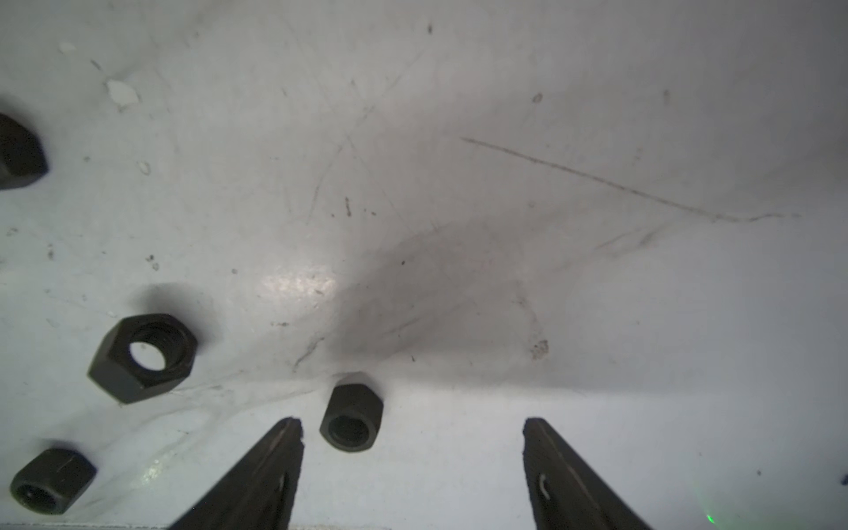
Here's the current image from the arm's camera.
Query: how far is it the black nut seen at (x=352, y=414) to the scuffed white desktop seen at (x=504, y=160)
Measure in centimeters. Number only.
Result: 9.2
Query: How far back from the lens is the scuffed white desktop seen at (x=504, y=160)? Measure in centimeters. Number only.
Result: 8.3
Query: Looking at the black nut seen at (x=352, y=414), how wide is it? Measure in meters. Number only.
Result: 0.020
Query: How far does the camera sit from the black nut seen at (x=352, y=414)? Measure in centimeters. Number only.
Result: 10.4
